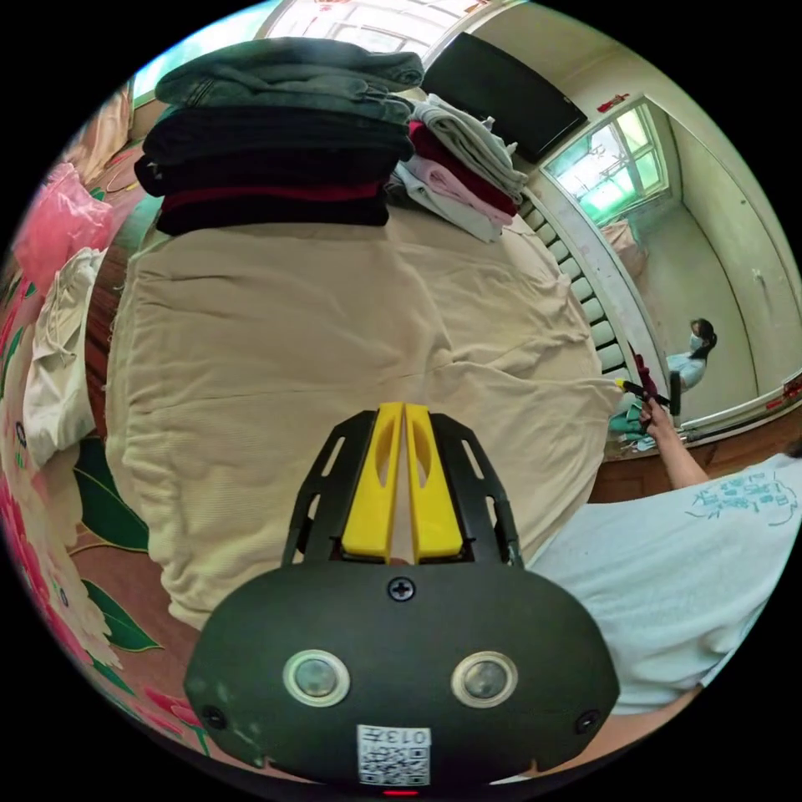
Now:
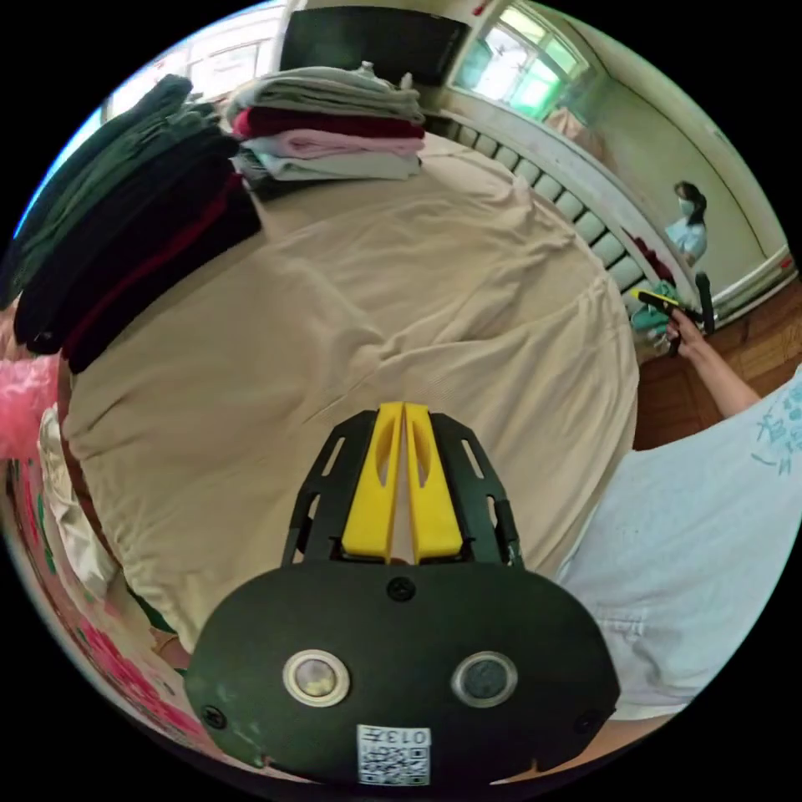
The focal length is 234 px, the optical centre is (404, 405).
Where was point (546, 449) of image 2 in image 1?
[529, 472]
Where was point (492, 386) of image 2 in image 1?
[508, 412]
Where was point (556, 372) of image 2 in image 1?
[548, 424]
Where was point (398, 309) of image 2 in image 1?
[465, 335]
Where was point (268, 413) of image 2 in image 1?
[368, 358]
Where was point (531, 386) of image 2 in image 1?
[530, 425]
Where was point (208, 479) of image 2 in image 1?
[294, 382]
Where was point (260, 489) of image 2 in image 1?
[340, 409]
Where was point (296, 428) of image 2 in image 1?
[385, 378]
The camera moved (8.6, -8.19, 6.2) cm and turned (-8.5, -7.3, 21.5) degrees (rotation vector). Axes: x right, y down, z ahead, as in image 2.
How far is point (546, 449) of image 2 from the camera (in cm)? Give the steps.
In image 1: (529, 472)
Lens distortion: too large to triangulate
Estimated depth ≈ 25.0 cm
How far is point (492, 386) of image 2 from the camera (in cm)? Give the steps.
In image 1: (508, 412)
Lens distortion: small
With the camera's turn undone = (508, 412) rotated by (8.5, 7.3, -21.5) degrees = (536, 329)
Disparity in y = 329 - 386 = -57 px
Pixels from centre = 329 - 405 = -76 px
Depth = (focal length · move down - pixels from centre · move ahead) / disparity = (234 · (-8.19) - (-76) · 6.2) / (-57) = (-1916.46 - (-471.2)) / (-57) = -1445.26 / (-57) = 25.4 cm
